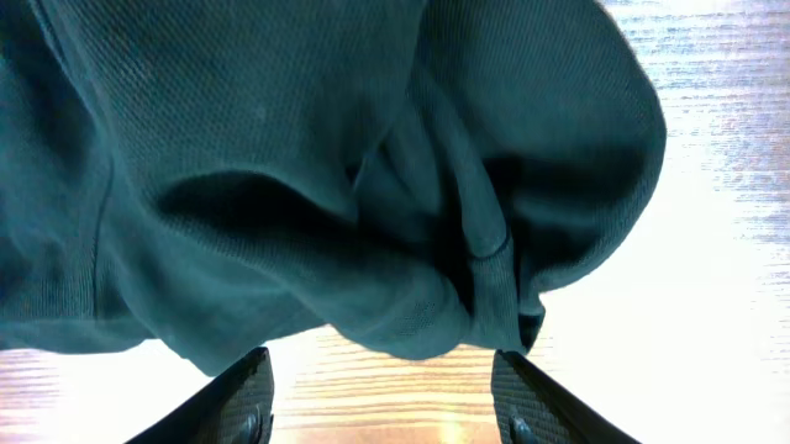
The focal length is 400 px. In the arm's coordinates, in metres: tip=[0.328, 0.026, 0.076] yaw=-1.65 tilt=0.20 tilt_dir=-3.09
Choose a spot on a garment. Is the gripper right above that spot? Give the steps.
Garment: pixel (424, 158)
Where the gripper would land: (387, 215)
Offset right in the image ≈ 0.012 m
Offset up in the image ≈ 0.020 m
Image right, in the arm's axes = (cos(yaw), sin(yaw)) = (cos(-1.65), sin(-1.65)) = (-0.079, -0.997)
Image up, in the arm's axes = (-sin(yaw), cos(yaw)) = (0.997, -0.079)
Move = offset right · image right + offset up · image up = 0.012 · (-0.079, -0.997) + 0.020 · (0.997, -0.079) = (0.019, -0.014) m
Goal = tip + move = (0.328, 0.026) + (0.019, -0.014) = (0.347, 0.012) m
Length of the move = √(0.019² + (-0.014)²) = 0.024 m
Lined up (within 0.02 m)? 0.024 ≥ 0.02, so no
